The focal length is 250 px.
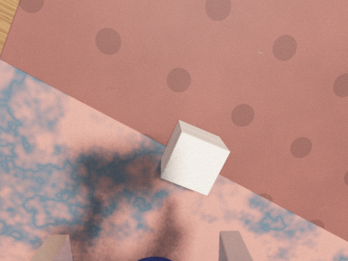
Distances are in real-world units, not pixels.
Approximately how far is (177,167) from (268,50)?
0.103 m

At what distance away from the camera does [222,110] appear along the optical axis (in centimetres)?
18.7

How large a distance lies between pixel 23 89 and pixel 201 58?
126 mm

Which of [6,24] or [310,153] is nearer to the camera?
[310,153]

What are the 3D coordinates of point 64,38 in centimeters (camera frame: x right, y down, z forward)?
(-7.4, -6.2, 17.0)

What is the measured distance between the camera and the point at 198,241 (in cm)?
21.5

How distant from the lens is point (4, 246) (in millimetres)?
209

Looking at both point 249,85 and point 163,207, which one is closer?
point 249,85

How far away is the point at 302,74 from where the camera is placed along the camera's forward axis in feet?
0.598

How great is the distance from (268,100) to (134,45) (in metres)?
0.104

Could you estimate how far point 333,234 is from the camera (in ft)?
0.717

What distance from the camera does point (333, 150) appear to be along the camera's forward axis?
199 mm

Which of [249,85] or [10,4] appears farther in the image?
[10,4]

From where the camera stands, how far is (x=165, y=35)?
0.172 m

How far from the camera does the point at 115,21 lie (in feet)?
0.551

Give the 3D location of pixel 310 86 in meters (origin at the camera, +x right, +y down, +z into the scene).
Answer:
(0.100, -0.032, 0.185)

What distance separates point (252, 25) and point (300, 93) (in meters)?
0.060
